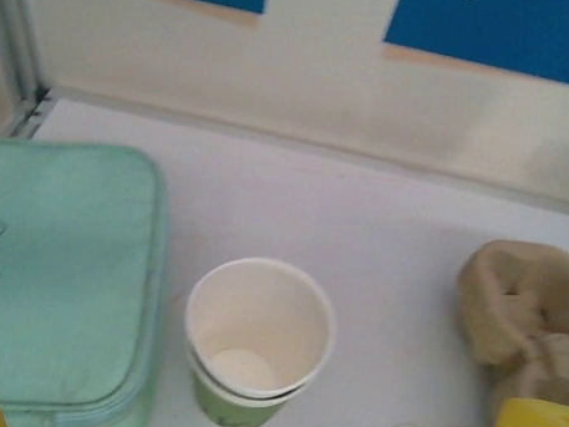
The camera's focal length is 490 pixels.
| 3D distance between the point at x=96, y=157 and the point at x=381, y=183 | 320 millimetres |
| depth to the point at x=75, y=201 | 361 millimetres |
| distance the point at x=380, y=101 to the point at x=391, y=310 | 241 millimetres |
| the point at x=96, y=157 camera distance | 390 millimetres |
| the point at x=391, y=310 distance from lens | 461 millimetres |
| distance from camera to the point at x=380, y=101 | 569 millimetres |
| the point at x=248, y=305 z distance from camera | 332 millimetres |
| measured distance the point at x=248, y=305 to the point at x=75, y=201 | 155 millimetres |
